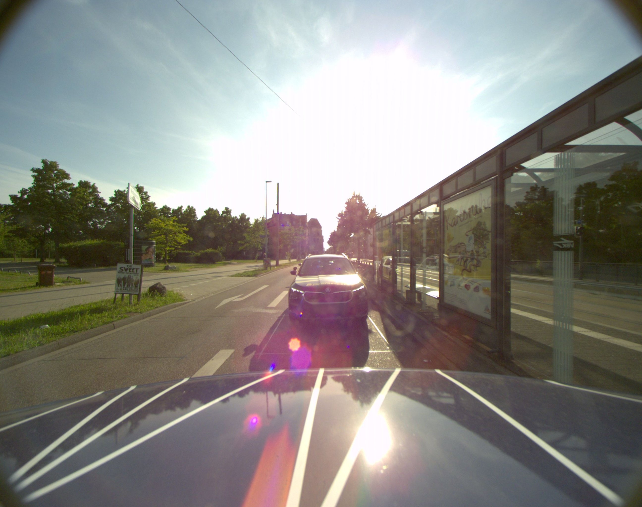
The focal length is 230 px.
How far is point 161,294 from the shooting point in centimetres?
782

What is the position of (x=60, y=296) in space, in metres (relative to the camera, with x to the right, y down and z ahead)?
(-9.35, 1.46, 8.05)

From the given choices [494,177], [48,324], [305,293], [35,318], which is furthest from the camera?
[35,318]

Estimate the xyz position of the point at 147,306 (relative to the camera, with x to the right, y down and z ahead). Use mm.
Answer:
(-5342, 1553, 6906)

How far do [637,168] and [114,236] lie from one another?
166ft

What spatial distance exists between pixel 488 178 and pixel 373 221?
45.9 ft

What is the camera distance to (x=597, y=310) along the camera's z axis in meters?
7.11

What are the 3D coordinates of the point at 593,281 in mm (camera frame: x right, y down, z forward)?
(13893, 1281, 11544)

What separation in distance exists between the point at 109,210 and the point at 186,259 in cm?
1959

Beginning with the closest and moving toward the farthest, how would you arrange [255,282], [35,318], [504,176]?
1. [504,176]
2. [35,318]
3. [255,282]

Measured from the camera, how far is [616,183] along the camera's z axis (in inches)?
115

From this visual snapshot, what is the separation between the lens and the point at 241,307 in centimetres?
738

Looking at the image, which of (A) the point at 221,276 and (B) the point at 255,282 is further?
(A) the point at 221,276

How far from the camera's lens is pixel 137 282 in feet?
21.1

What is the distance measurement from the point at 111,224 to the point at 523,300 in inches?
2024

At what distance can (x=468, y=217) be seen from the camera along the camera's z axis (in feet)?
10.7

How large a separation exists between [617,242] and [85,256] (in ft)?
158

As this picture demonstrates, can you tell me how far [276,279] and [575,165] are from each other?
1466 centimetres

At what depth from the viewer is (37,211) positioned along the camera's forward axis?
2945cm

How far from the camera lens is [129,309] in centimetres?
649

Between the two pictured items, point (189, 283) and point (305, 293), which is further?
point (189, 283)

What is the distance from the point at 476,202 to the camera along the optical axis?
10.0 ft

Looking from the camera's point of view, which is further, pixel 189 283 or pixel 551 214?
pixel 551 214
